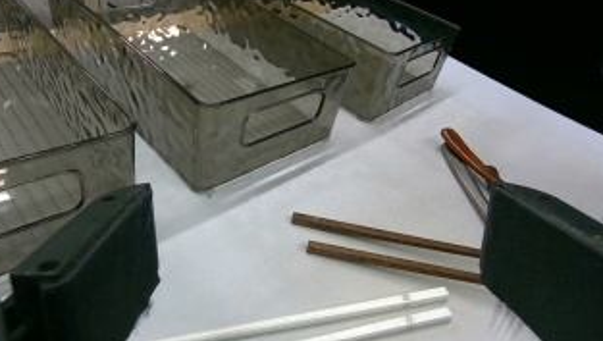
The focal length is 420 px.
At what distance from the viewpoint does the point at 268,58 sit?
0.424m

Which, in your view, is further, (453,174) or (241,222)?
(453,174)

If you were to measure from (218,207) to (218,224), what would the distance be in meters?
0.017

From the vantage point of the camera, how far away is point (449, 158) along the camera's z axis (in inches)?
15.85

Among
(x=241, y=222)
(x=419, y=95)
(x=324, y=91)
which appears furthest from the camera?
(x=419, y=95)

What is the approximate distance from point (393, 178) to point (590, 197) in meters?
0.206

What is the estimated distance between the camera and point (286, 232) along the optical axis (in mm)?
294

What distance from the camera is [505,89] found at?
573 mm

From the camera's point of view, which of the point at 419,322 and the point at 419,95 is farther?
the point at 419,95

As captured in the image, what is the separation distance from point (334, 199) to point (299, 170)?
0.131 ft

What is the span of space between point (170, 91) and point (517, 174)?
335 millimetres

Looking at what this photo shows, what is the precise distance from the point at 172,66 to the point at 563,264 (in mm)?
415

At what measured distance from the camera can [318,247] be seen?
28.3 centimetres

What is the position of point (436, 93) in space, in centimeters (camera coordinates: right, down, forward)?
(16.4, -9.4, 51.6)

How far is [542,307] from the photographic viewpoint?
0.263 ft

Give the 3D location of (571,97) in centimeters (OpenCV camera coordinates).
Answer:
(43.4, -11.8, 68.7)

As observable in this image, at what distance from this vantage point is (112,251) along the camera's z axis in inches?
2.77

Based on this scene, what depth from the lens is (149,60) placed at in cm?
28.4

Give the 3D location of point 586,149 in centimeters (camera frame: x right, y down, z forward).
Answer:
(32.8, -2.4, 49.0)

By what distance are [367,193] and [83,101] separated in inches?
8.73

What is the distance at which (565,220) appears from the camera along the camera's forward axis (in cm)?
7.7

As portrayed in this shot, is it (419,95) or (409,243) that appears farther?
(419,95)

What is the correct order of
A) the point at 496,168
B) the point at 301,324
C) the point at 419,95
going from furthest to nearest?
the point at 419,95, the point at 496,168, the point at 301,324
